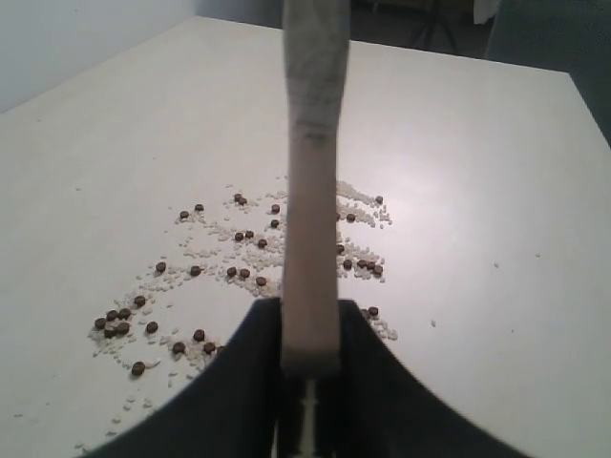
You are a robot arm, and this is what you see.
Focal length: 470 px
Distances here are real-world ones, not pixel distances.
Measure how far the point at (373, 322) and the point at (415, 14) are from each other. about 351cm
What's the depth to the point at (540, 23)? about 111cm
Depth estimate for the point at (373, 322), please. about 32cm
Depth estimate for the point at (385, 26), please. about 317cm
